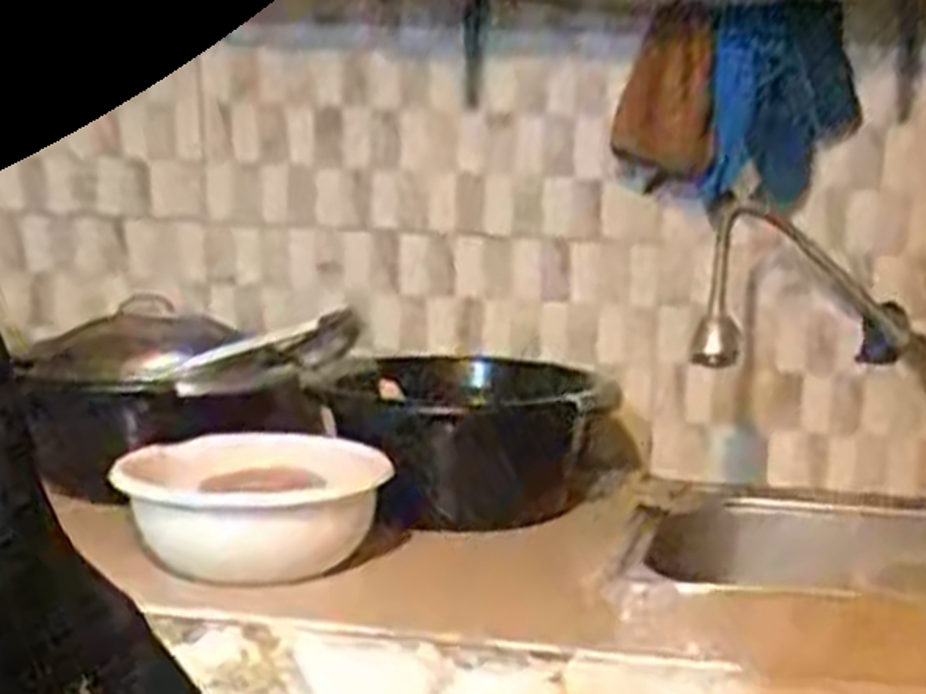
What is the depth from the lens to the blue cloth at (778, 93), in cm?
164.8
